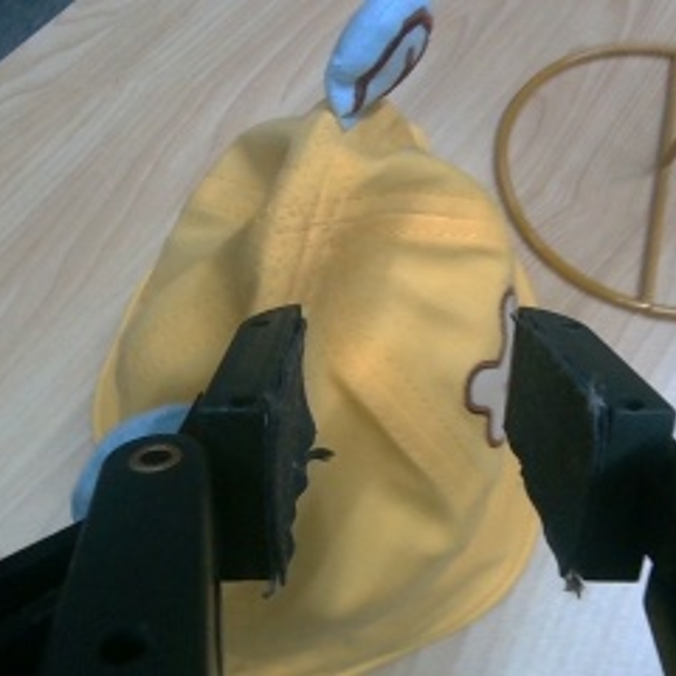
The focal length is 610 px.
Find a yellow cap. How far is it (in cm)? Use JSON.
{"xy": [336, 223], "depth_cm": 15.5}
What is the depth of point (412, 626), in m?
0.210
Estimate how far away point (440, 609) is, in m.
0.214
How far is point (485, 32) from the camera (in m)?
0.334
